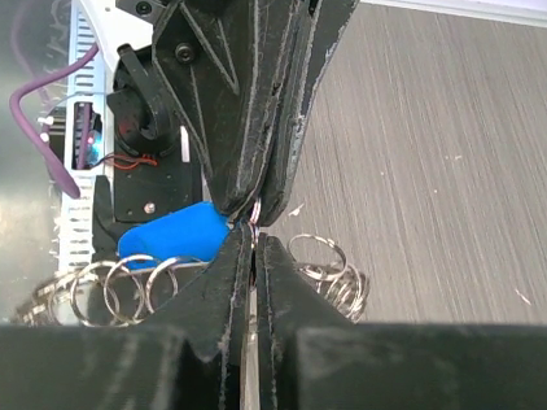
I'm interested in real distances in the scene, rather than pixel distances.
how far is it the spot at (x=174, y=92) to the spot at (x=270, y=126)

Best guess: 4.8 centimeters.

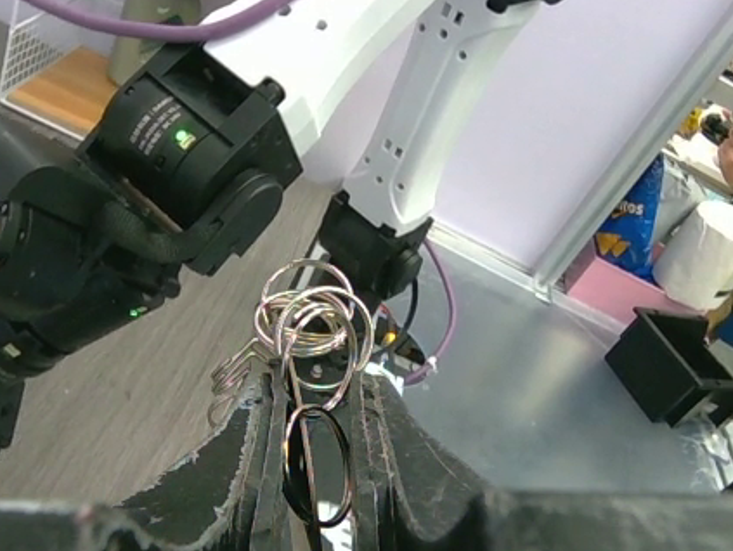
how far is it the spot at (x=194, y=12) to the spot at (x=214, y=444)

Best guess: 77.6 centimeters.

